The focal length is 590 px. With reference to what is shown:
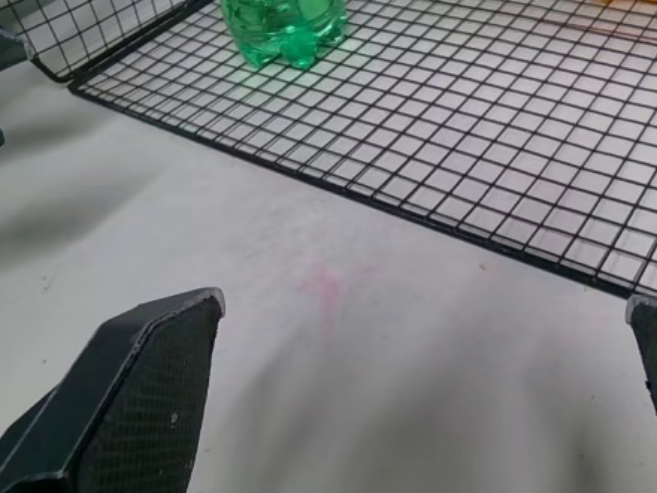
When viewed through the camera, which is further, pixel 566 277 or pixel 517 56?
pixel 517 56

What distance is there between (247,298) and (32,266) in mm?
94

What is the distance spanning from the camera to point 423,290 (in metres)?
0.190

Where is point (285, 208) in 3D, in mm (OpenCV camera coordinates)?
(-16, -15, 235)

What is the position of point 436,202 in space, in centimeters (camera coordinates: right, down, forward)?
(4.1, -1.7, 22.2)

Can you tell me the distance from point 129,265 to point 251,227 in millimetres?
48

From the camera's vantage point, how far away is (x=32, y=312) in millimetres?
217

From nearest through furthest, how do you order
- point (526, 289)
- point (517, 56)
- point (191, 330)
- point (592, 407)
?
point (191, 330), point (592, 407), point (526, 289), point (517, 56)

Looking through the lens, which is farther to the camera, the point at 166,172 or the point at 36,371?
the point at 166,172

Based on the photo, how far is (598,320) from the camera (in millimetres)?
168

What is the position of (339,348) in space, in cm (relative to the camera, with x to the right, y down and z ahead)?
(0.4, 3.1, 18.0)

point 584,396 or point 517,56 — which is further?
point 517,56

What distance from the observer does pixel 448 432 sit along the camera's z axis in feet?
0.500

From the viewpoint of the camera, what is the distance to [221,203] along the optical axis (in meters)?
0.245

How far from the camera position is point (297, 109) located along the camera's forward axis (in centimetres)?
29.0

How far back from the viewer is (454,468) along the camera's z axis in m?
0.145

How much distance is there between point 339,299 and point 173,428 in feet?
0.382

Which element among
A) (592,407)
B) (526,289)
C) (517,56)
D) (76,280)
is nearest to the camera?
(592,407)

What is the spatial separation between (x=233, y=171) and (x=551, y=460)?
177 millimetres

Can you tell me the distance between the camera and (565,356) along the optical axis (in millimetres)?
161

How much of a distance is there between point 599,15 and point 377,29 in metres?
0.117

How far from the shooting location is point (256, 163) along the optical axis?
10.36 inches

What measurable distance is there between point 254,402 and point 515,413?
0.243 ft
